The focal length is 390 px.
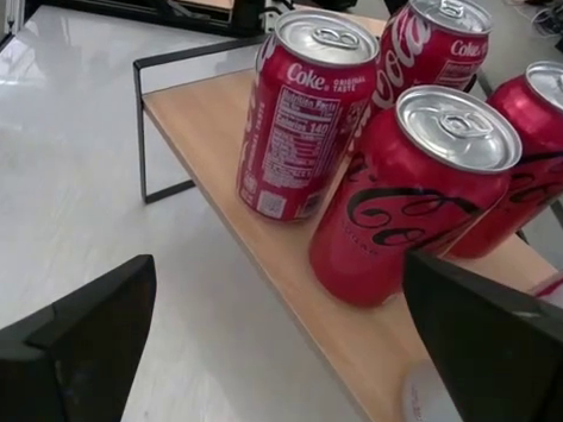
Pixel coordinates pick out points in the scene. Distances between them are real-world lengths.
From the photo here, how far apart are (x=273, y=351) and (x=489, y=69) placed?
2.838 m

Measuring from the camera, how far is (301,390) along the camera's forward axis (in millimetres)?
353

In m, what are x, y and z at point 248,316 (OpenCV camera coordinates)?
(-0.034, 0.105, 0.383)

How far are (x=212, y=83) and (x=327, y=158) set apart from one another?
0.182 m

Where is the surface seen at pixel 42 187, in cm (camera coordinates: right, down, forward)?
(-27.4, -2.7, 41.5)

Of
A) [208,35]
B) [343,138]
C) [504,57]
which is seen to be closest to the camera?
[343,138]

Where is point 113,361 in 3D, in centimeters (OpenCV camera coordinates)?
(-3.5, 3.1, 7.6)

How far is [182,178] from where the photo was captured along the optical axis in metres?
0.471

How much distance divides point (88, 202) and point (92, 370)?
397mm

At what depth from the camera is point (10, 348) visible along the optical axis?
0.055 metres

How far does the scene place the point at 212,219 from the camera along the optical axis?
0.445 m

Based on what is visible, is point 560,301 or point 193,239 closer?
point 560,301

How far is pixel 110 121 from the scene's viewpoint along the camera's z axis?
0.504 meters

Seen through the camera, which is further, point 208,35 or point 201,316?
point 208,35

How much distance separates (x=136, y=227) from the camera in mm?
414

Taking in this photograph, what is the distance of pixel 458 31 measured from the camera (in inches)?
9.28

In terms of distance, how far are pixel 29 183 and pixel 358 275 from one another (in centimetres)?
39.1

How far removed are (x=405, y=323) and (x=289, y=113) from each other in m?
0.151

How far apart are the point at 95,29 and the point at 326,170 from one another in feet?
1.973

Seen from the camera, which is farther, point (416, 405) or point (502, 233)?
point (502, 233)

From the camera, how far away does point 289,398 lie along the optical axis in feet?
1.134

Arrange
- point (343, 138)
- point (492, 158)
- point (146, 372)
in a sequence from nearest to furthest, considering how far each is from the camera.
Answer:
point (492, 158) → point (343, 138) → point (146, 372)

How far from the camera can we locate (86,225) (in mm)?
400
